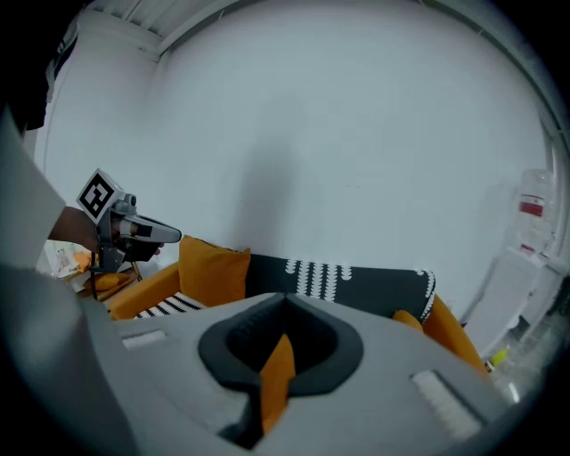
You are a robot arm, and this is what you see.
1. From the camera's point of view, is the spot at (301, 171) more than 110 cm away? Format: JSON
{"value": false}
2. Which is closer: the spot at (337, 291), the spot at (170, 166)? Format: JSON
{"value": "spot at (337, 291)"}
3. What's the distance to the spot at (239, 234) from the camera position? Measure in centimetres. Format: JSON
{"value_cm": 75.1}
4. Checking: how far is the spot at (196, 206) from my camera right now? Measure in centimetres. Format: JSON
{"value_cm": 80.4}
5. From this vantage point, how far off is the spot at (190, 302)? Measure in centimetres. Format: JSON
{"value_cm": 67.2}
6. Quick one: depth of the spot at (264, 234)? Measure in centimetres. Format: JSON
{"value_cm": 70.3}
